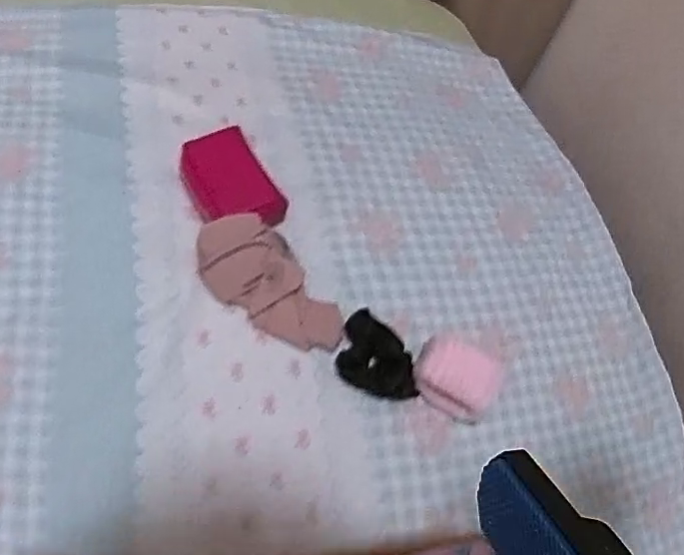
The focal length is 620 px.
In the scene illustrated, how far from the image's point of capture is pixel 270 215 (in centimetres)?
52.9

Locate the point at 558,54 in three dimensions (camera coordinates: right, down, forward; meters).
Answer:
(0.382, -0.372, 0.959)

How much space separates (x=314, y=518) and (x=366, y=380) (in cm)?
11.8

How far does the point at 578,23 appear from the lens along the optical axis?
0.906 meters

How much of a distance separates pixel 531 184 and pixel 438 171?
0.129 m

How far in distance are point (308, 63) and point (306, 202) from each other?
0.217m

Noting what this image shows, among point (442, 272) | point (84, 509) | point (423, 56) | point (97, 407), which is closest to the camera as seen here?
point (84, 509)

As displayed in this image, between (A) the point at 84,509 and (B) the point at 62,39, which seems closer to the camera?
(A) the point at 84,509

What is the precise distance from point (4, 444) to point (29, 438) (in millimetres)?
19

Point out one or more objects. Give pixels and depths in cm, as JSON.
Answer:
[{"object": "black scrunchie", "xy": [371, 357], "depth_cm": 49.5}, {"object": "beige sock", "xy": [262, 282], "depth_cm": 49.2}, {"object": "pink roll", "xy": [461, 377], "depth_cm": 48.6}, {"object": "magenta block", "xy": [232, 178], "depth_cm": 52.3}]

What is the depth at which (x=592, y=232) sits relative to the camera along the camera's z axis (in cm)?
69.7

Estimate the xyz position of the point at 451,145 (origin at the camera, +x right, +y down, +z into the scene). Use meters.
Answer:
(0.132, -0.154, 0.708)

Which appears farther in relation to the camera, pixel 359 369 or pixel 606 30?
pixel 606 30

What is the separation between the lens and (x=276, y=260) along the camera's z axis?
0.498 meters

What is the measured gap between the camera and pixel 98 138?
1.787ft

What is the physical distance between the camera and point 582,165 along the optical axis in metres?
0.938

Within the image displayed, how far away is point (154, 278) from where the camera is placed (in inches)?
19.23

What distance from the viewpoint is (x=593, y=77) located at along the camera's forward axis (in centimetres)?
89.4
